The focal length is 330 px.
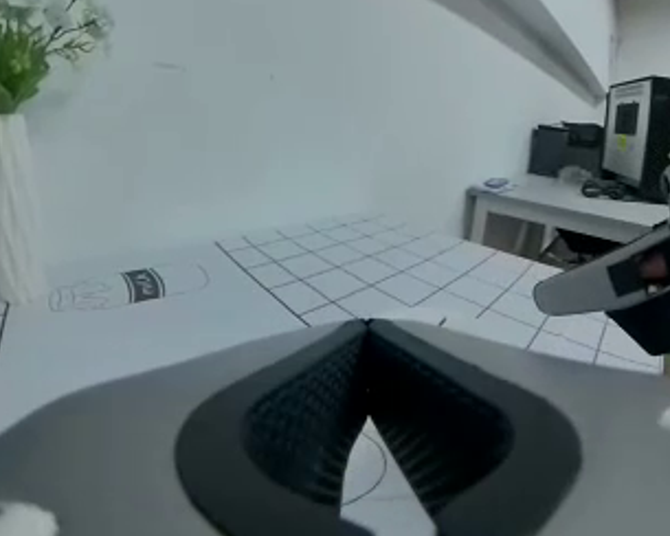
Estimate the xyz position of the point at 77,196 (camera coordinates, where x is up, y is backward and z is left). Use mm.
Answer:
(75, -397, 355)

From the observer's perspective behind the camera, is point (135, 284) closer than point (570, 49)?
Yes

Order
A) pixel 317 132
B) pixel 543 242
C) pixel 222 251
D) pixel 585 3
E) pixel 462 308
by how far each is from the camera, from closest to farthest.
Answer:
pixel 462 308 < pixel 222 251 < pixel 317 132 < pixel 585 3 < pixel 543 242

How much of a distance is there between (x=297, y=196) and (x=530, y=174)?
1.336 metres

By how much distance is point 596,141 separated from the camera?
1346mm

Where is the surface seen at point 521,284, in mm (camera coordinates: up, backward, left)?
(-35, -441, -262)

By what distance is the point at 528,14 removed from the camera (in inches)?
35.80

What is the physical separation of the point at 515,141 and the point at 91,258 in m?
1.516

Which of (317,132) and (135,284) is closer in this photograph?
(135,284)

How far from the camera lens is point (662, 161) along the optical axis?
0.834 meters

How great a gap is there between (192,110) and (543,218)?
1029 mm

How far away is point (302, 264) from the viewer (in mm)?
499

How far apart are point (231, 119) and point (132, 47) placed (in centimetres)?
18.6

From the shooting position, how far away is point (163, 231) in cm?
49.8

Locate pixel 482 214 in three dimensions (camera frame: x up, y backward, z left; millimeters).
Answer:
(173, -1106, -524)

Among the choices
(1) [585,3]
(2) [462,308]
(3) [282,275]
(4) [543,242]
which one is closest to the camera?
(2) [462,308]

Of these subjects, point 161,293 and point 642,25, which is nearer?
point 161,293

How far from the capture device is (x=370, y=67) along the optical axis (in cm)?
61.6

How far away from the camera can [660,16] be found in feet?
6.683

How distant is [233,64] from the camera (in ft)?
1.474

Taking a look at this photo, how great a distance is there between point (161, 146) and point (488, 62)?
1072 millimetres

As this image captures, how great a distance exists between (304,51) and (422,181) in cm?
51.0

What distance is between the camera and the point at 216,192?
527 mm
